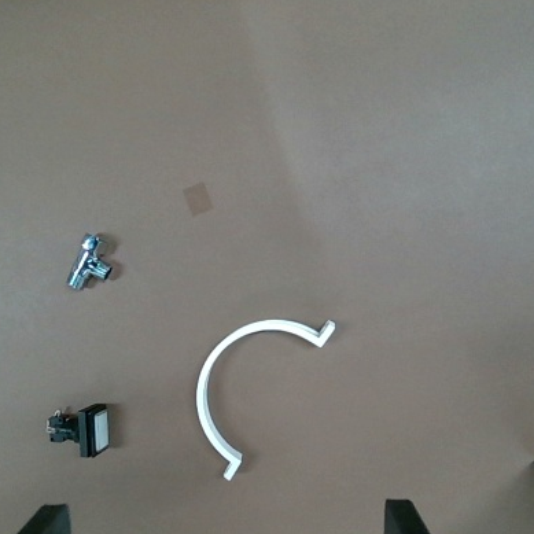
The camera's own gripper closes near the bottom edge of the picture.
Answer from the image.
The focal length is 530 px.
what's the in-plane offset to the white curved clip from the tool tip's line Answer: 66mm right and 0mm up
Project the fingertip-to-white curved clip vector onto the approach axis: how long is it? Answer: 385mm
